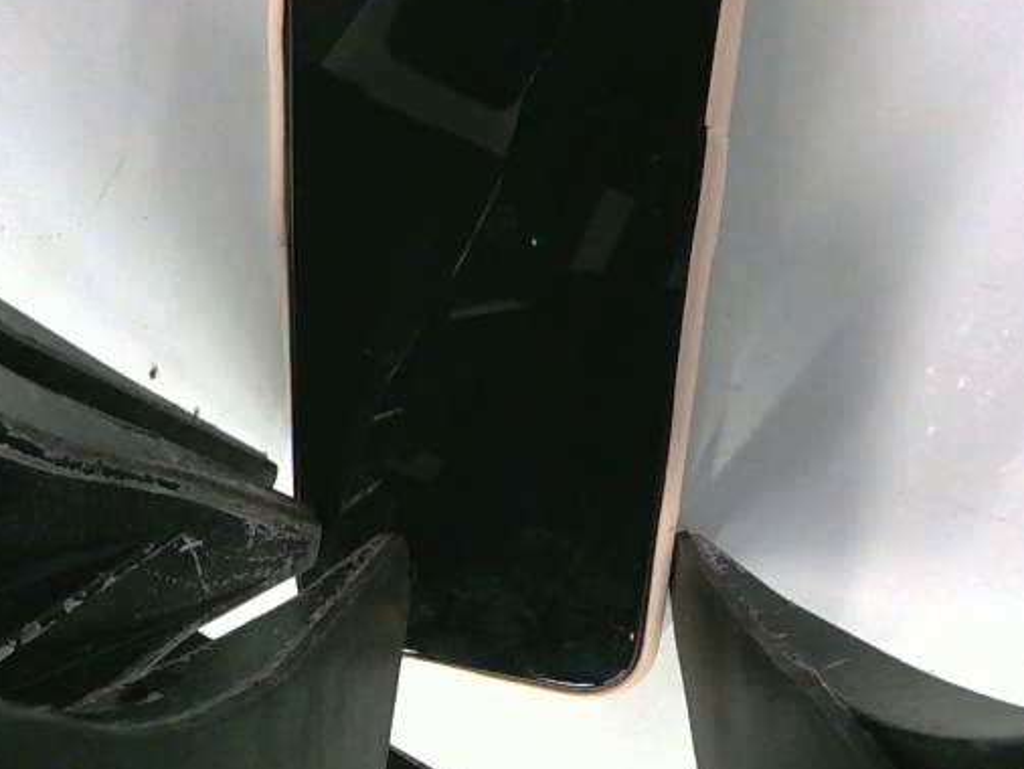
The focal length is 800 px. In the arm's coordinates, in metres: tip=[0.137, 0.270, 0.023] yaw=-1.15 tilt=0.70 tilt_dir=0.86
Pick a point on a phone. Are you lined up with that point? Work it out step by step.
Phone: pixel (494, 276)
Going straight down, the gripper lands at: (534, 530)
Error right in the picture ≈ -0.006 m
Error up in the picture ≈ 0.048 m
Picture right, in the arm's axes = (cos(yaw), sin(yaw)) = (cos(-1.15), sin(-1.15)) = (0.408, -0.913)
Picture up, in the arm's axes = (-sin(yaw), cos(yaw)) = (0.913, 0.408)
Move = error right · picture right + error up · picture up = -0.006 · (0.408, -0.913) + 0.048 · (0.913, 0.408) = (0.041, 0.025) m
New position = tip + move = (0.137, 0.270) + (0.041, 0.025) = (0.178, 0.295) m
Distance to move = √(0.041² + 0.025²) = 0.048 m
Lined up (within 0.02 m)? 0.048 ≥ 0.02, so no
